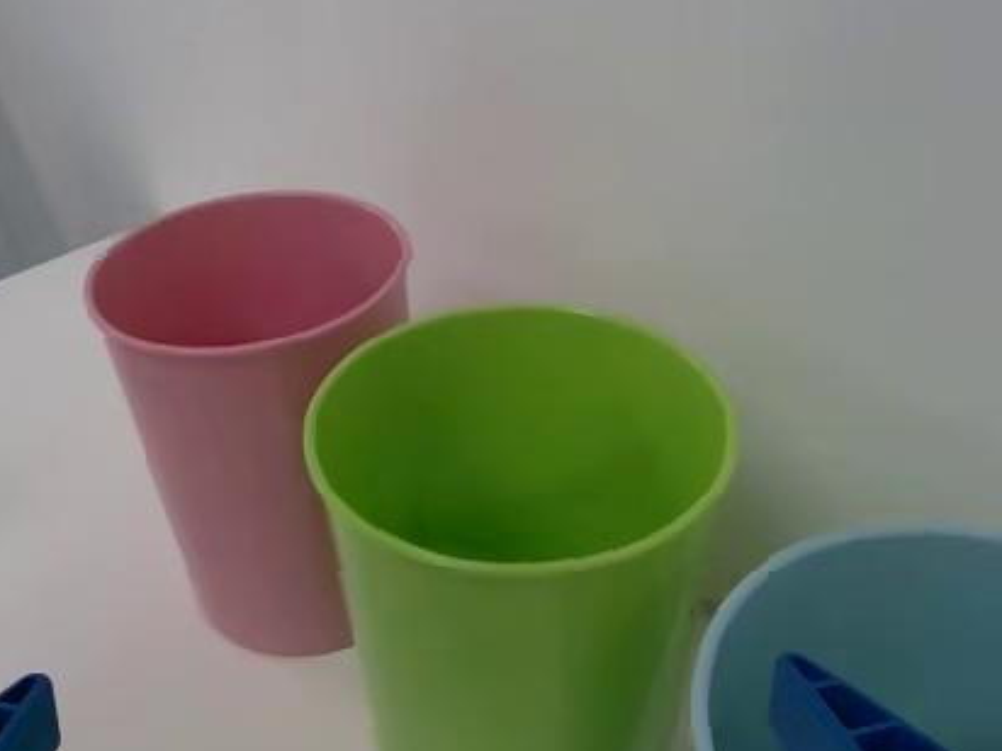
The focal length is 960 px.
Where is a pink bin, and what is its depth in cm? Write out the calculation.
Position in the image: (254, 300)
Opposite edges: (196, 591), (264, 193)
Apparent size = √((264 - 196)² + (591 - 193)²) = 404 px
Actual size ≈ 23.5 cm
Distance = focal length · actual size / apparent size = 960 · 23.5 / 404 = 55.8 cm
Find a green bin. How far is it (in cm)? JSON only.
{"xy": [570, 650], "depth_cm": 33.6}
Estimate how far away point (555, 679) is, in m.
0.349
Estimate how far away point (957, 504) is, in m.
0.407
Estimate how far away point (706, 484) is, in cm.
37.4
